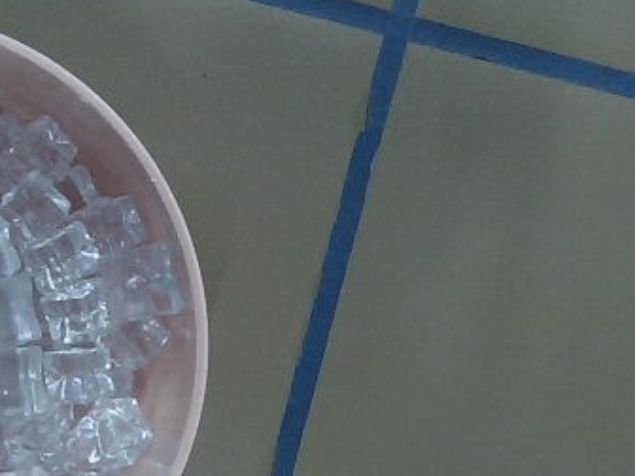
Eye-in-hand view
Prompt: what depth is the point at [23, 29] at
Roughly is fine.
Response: Around 350 mm.

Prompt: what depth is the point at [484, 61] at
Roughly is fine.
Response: Around 369 mm.

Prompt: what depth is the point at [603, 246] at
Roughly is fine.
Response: Around 372 mm.

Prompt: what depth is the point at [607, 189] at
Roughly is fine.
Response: Around 373 mm.

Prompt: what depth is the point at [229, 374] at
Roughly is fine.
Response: Around 356 mm.

